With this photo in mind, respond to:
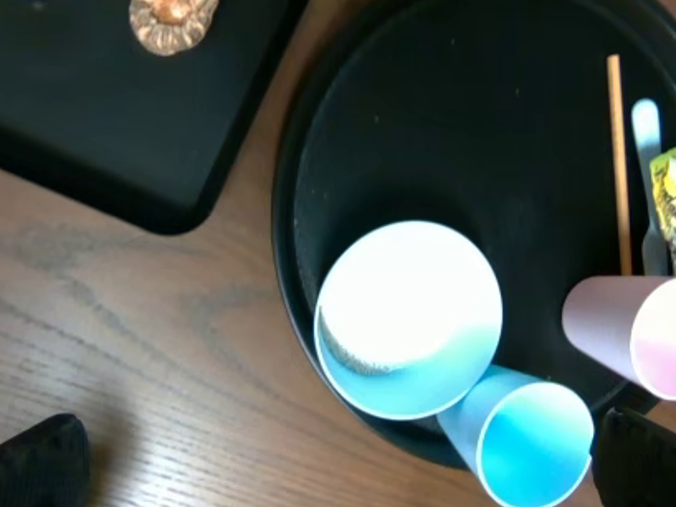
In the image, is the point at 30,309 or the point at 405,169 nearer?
the point at 30,309

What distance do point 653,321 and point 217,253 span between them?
27.5 cm

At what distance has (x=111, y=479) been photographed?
0.34m

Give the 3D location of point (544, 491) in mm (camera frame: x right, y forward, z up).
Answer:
(123, 317, -141)

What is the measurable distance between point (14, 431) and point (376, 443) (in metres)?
0.23

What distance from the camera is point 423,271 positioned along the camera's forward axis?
356 millimetres

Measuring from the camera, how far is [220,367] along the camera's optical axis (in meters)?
0.35

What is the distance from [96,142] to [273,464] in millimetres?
233

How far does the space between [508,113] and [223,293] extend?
0.23m

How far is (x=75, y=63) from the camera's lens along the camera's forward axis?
0.31 metres

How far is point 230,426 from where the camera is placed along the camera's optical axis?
0.35 m

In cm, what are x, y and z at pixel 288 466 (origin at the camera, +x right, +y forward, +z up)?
(-3.3, 36.3, -14.4)

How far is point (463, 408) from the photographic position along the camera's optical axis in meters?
0.33

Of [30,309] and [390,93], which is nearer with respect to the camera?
[30,309]

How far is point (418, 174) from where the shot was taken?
0.36 meters

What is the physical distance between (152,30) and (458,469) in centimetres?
34.1

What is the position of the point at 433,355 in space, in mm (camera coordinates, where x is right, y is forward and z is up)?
(64, 361, -69)

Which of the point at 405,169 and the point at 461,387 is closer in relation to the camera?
the point at 461,387

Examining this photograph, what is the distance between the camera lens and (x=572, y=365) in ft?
1.33

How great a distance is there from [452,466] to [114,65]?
13.17 inches

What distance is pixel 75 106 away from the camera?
0.31m
